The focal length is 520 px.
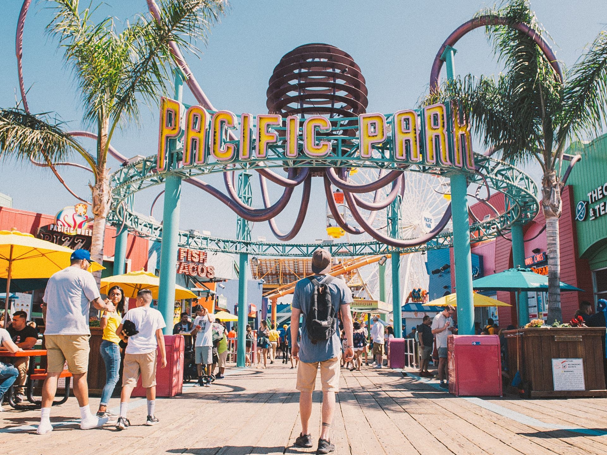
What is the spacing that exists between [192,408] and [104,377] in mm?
2656

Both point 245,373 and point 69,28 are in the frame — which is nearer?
point 69,28

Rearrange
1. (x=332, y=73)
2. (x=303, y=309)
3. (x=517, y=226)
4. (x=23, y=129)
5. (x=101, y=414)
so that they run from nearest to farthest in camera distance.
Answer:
(x=303, y=309)
(x=101, y=414)
(x=23, y=129)
(x=332, y=73)
(x=517, y=226)

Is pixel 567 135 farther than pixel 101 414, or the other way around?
pixel 567 135

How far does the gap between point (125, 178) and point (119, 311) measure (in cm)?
511

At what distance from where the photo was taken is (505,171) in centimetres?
1364

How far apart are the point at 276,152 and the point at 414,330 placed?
13545 millimetres

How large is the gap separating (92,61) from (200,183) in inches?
215

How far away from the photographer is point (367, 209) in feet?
57.3

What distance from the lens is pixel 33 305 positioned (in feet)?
64.4

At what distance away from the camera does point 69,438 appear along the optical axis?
5128mm

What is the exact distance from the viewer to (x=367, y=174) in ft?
143

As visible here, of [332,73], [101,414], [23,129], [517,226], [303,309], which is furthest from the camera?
[517,226]

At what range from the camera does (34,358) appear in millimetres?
8230

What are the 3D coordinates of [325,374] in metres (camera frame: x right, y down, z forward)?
(0.20, 1.34, 4.71)

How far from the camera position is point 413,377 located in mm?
14416

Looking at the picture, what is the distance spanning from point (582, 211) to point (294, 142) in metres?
10.7

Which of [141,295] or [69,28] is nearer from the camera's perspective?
[141,295]

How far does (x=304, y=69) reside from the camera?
13352 millimetres

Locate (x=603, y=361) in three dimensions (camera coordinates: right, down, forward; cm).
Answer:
(520, 232, 895)

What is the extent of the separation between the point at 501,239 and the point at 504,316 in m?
3.45

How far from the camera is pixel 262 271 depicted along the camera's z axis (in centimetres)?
4945

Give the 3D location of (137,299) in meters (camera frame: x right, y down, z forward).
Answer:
(-2.09, 0.91, 6.59)
